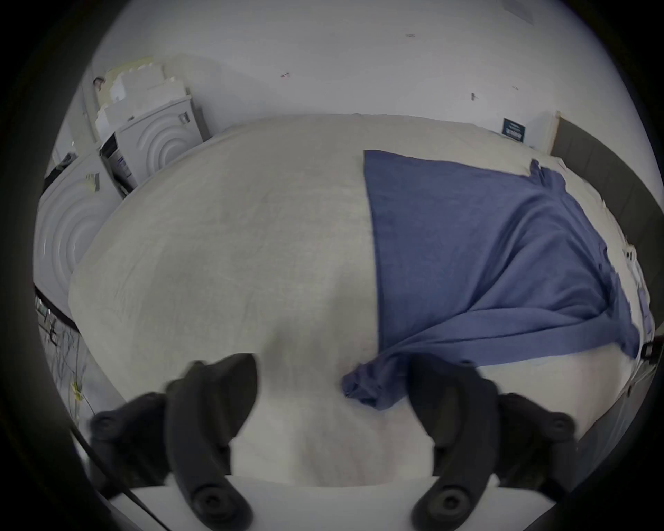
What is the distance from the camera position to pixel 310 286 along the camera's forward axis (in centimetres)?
17.9

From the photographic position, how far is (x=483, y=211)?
21.6cm

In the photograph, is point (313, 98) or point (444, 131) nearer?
point (444, 131)

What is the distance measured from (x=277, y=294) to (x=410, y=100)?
110.8cm

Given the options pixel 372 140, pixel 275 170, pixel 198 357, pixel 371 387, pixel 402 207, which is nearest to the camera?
pixel 371 387

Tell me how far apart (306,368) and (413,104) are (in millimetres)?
1157

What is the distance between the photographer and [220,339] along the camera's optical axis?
5.98 inches

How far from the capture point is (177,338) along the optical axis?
15.1 cm

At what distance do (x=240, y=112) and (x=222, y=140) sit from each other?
1.487ft

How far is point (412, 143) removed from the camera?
395 millimetres

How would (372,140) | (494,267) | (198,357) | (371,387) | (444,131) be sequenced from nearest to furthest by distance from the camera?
(371,387) < (198,357) < (494,267) < (372,140) < (444,131)

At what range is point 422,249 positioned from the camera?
0.188 meters

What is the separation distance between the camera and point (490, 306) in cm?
13.9

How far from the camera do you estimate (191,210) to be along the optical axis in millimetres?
292

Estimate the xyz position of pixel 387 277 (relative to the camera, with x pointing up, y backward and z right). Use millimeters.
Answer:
(-11, -174, 49)

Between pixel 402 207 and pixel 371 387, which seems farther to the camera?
pixel 402 207

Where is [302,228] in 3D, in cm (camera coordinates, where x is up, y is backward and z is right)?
(4.5, -22.7, -3.5)

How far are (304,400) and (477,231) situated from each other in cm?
25.1

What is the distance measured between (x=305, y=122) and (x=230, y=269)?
0.715 meters

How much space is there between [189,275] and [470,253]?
0.324 meters

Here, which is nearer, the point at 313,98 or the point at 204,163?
the point at 204,163

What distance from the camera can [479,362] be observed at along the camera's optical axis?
0.117 meters

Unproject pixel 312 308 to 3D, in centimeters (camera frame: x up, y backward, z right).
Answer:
(-3.7, -16.6, -1.7)
